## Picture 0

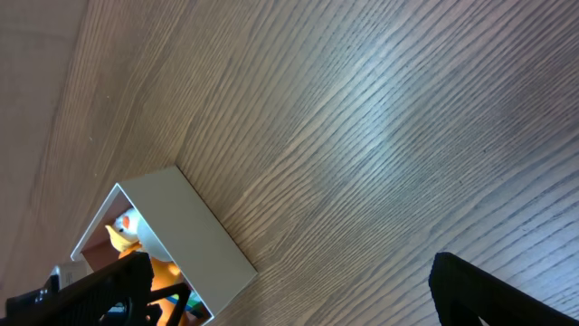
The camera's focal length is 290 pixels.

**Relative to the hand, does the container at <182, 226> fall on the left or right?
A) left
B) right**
A) left

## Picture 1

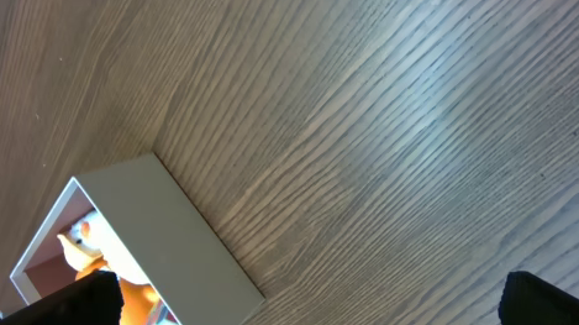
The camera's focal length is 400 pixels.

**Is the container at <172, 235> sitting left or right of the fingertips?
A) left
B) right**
A) left

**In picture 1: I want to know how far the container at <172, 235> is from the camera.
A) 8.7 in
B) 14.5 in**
B) 14.5 in

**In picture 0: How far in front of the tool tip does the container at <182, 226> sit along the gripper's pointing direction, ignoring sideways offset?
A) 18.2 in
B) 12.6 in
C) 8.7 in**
C) 8.7 in

